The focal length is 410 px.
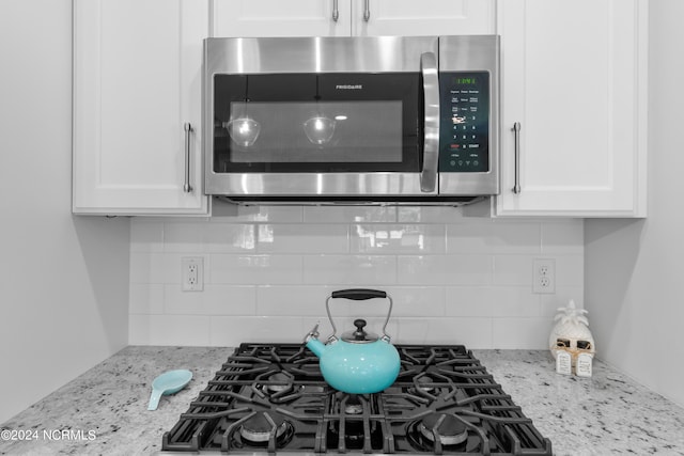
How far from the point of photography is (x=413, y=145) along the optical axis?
1095 mm

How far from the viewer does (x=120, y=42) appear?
1.16 m

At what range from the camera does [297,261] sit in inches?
57.9

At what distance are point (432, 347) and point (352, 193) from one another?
0.64 metres

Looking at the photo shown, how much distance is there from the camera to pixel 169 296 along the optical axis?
148 cm

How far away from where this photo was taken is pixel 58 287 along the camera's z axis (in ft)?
3.69

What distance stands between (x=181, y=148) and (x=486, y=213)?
0.93 meters

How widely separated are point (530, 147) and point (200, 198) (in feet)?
3.07

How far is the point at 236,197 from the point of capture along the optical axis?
1.21 metres

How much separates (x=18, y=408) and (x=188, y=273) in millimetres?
607

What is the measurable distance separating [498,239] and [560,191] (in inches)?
14.0

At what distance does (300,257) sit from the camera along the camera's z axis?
4.83 feet

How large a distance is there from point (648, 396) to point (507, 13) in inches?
43.4

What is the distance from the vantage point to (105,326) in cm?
135

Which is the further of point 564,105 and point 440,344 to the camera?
point 440,344

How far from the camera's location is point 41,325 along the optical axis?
1.07 metres

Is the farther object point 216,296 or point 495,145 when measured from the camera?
point 216,296

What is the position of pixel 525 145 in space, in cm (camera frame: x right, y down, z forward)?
(51, -23, 113)

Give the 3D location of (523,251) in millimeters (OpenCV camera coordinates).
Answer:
(646, 84, 1452)

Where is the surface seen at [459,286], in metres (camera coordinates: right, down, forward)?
(0.42, 0.21, 1.46)
